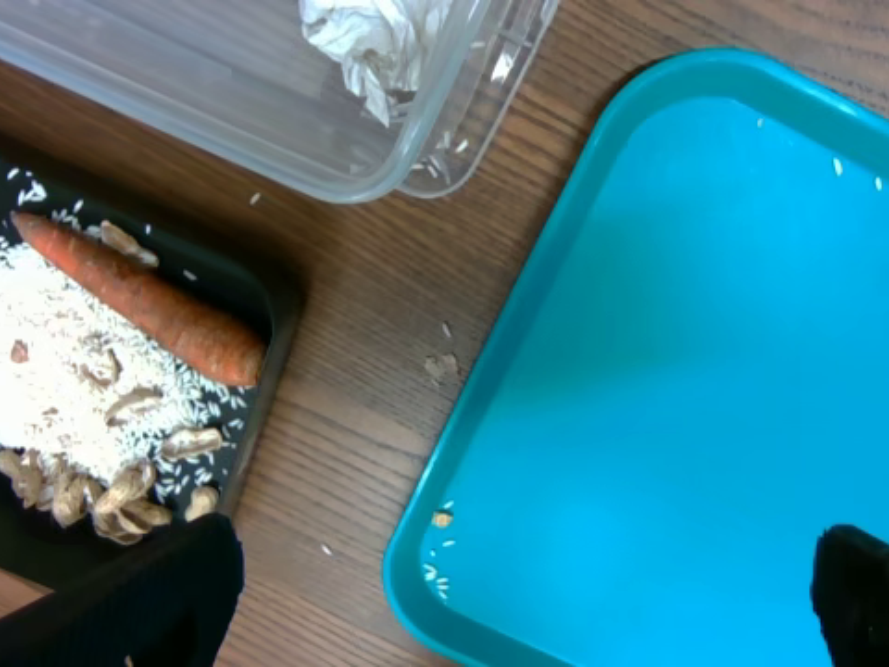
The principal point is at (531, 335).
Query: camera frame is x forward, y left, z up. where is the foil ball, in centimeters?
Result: (19.9, 5.3, 9.6)
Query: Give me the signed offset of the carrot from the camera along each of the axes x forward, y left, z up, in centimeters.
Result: (25.4, 16.7, 1.2)
